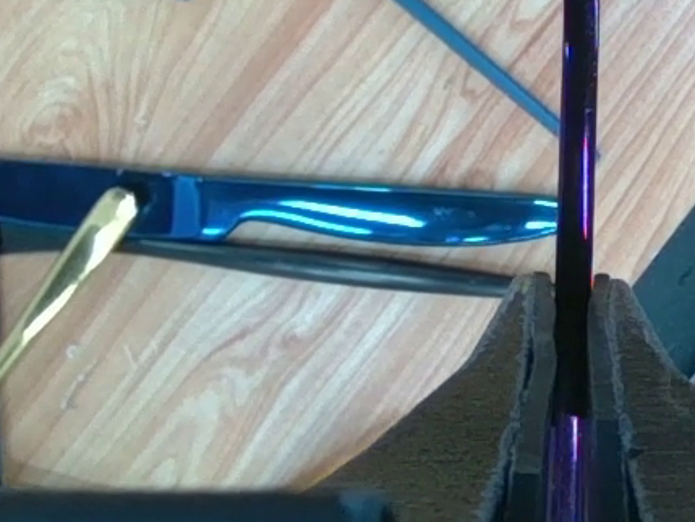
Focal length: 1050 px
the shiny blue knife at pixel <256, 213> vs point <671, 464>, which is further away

The shiny blue knife at pixel <256, 213>.

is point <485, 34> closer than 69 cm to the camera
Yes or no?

Yes.

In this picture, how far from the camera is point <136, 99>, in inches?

12.6 in.

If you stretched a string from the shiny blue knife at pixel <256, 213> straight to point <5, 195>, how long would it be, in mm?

72 mm.

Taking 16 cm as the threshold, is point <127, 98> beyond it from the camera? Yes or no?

Yes.

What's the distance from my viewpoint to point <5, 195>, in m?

0.330 m.

